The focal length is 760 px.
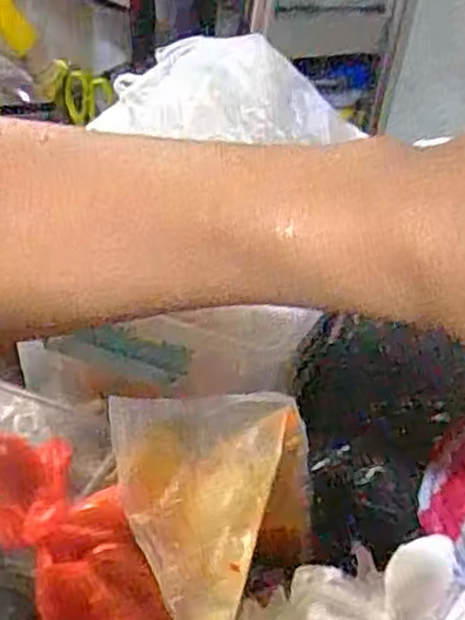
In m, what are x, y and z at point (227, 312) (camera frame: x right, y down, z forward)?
(-0.004, 0.002, 0.554)

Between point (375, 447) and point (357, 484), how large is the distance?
0.03 metres

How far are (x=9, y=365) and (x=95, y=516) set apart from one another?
0.22 m

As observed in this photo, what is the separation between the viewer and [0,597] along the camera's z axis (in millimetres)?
470

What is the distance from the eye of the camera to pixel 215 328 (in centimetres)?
56.4

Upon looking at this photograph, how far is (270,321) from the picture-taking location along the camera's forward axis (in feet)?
1.84

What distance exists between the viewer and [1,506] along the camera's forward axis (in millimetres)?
435

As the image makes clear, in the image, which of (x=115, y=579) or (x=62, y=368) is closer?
(x=115, y=579)

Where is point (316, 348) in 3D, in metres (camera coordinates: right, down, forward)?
(0.063, 0.029, 0.572)

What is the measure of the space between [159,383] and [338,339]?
140 mm

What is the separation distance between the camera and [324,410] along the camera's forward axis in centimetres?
58.7

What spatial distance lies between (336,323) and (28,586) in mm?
277

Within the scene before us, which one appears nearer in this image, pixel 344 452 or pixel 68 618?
pixel 68 618

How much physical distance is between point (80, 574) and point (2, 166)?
247mm

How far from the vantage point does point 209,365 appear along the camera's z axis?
582 mm

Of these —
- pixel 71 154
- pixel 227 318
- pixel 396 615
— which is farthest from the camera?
pixel 227 318

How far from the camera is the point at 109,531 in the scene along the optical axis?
1.329ft

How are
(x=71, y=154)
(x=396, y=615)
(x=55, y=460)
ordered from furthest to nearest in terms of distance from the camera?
(x=55, y=460)
(x=396, y=615)
(x=71, y=154)

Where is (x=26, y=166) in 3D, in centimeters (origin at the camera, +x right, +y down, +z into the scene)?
(-6.5, -4.5, 23.9)

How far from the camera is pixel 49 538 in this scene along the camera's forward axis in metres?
0.40

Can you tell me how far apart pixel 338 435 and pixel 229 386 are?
3.64 inches

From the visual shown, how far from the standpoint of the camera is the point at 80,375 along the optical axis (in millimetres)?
585
